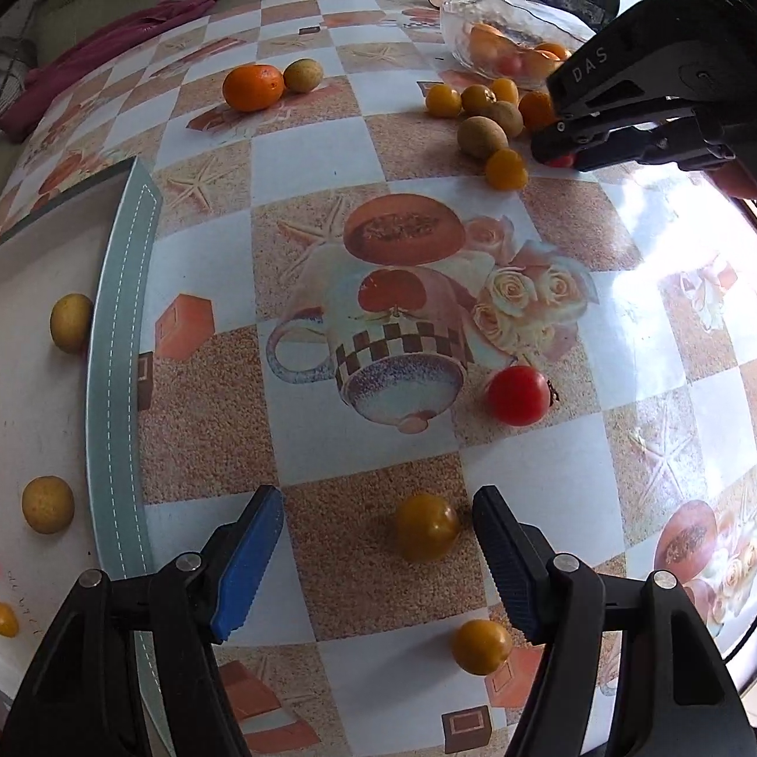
> Which of the counter at (316, 152) or the yellow tomato at (427, 527) is the shorter distance from the camera?
Should be the yellow tomato.
> The yellow tomato at (427, 527) less wide than 0.91 centimetres? Reply YES or NO.
NO.
